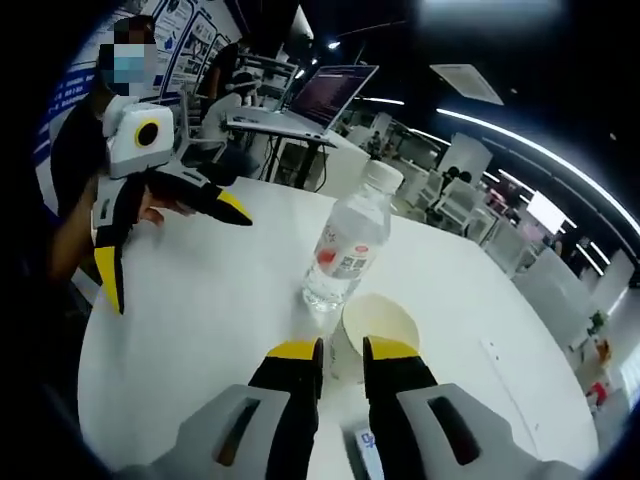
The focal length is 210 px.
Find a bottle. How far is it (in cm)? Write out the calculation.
Location: (356, 230)
Opposite edges: (325, 225), (378, 248)
Size in pixels = √((378 - 325)² + (248 - 225)²) = 58 px
Real size ≈ 5.4 cm
Depth = focal length · real size / size in pixels = 210 · 5.4 / 58 = 19.6 cm
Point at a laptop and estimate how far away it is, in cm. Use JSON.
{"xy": [323, 99], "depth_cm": 50.6}
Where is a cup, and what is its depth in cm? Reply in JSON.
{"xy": [372, 314], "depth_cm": 16.6}
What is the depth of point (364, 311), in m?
0.164
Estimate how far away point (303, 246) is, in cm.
33.9
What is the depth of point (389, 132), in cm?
455.9
